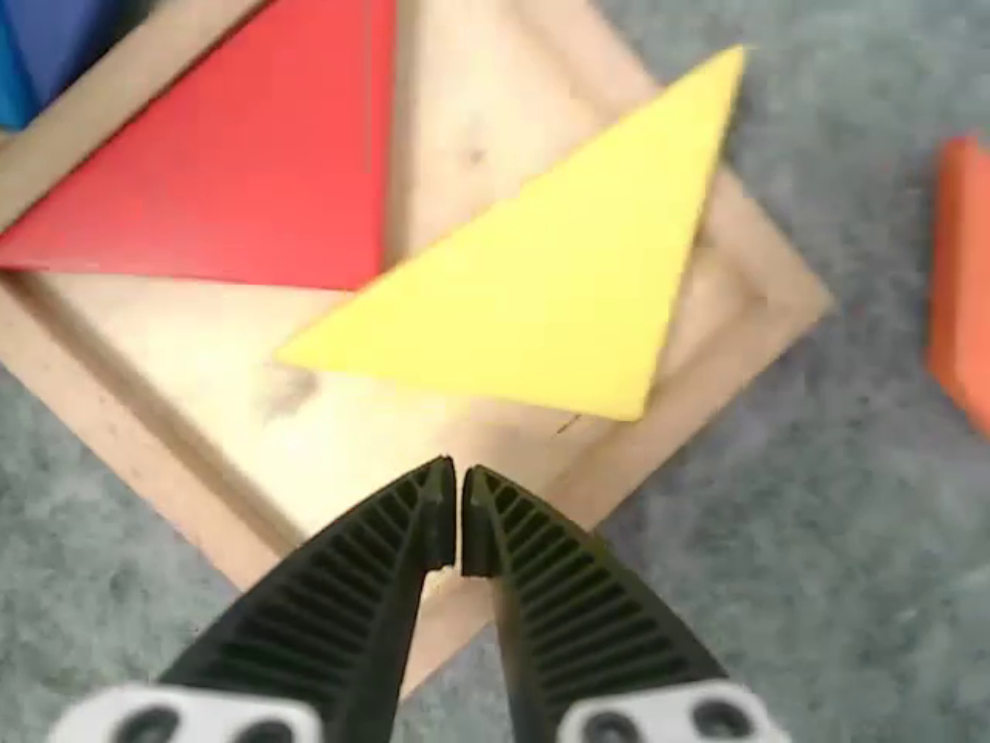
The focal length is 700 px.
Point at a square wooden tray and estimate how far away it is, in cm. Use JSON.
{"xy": [172, 466], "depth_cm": 13.6}
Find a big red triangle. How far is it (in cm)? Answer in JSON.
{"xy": [249, 155], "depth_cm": 13.9}
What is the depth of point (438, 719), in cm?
14.9
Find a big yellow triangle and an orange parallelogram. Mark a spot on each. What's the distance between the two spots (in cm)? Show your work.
Big yellow triangle: pixel (549, 296), depth ≈ 14.3 cm
Orange parallelogram: pixel (962, 279), depth ≈ 14.3 cm
Offset across the image ≈ 8.4 cm
Depth offset = 14.3 - 14.3 = 0.0 cm
Total distance = √(offset across the image² + depth offset²) = √(8.4² + 0.0²) = 8.4 cm
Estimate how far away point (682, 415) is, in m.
0.14
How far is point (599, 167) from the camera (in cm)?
14.0
